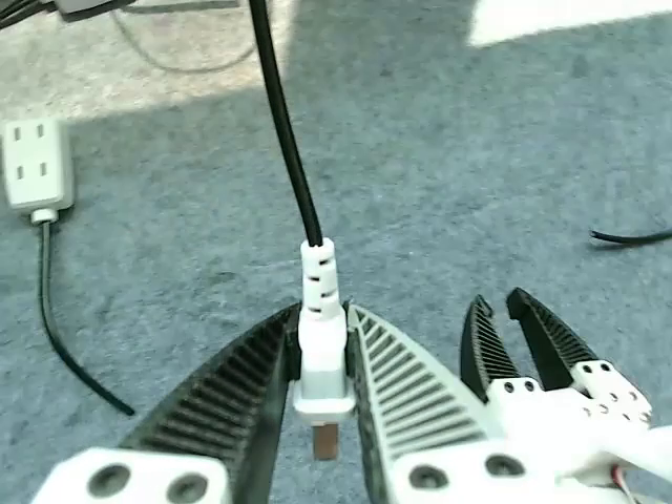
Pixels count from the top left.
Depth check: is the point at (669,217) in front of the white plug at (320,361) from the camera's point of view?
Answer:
no
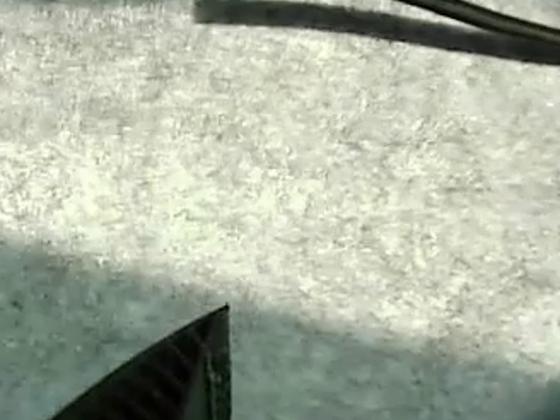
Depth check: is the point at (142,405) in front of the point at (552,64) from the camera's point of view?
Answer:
yes
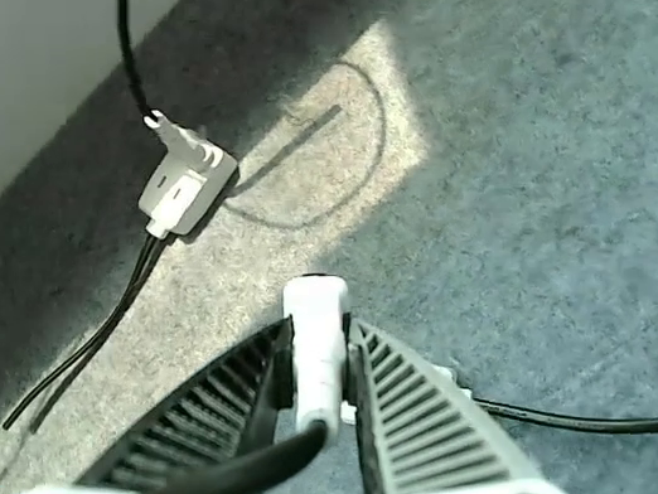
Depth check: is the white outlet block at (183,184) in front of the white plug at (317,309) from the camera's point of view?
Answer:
no
